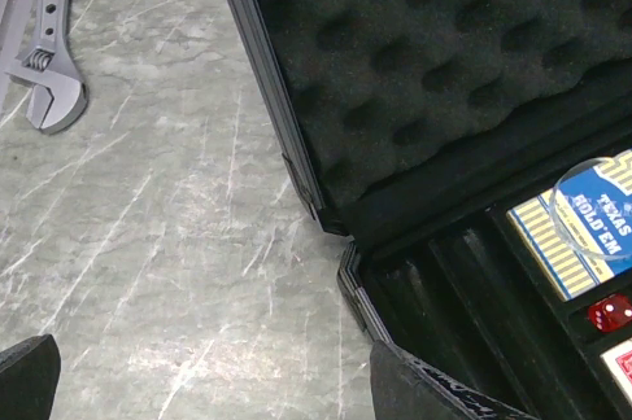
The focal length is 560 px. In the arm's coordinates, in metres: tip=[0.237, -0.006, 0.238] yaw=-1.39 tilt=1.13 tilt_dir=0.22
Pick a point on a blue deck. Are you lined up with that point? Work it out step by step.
Blue deck: at (593, 224)
Where the gripper would land if it went straight down: (253, 396)
Error right in the image ≈ 0.210 m
Error up in the image ≈ 0.101 m
Image right, in the arm's axes = (cos(yaw), sin(yaw)) = (cos(-1.39), sin(-1.39)) = (0.180, -0.984)
Image up, in the arm's axes = (-sin(yaw), cos(yaw)) = (0.984, 0.180)
Move = error right × image right + error up × image up = 0.210 × (0.180, -0.984) + 0.101 × (0.984, 0.180) = (0.137, -0.188) m
Target = tip + move = (0.237, -0.006) + (0.137, -0.188) = (0.374, -0.194) m
Length of the move = √(0.137² + (-0.188)²) = 0.233 m
Lined up (within 0.02 m)? 0.233 ≥ 0.02, so no
